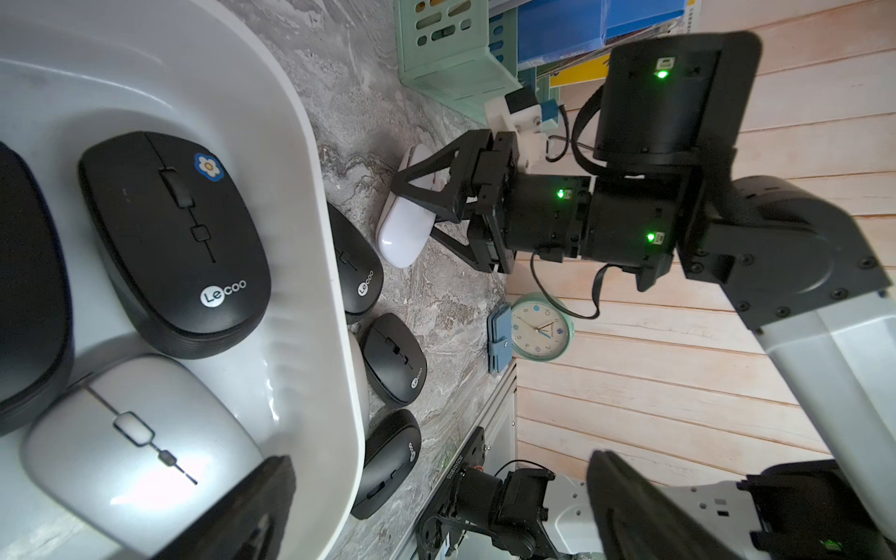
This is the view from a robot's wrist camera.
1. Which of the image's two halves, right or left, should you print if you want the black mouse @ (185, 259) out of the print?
Right
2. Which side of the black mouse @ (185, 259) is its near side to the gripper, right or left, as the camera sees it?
Right
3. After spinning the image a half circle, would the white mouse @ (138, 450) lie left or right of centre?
Right
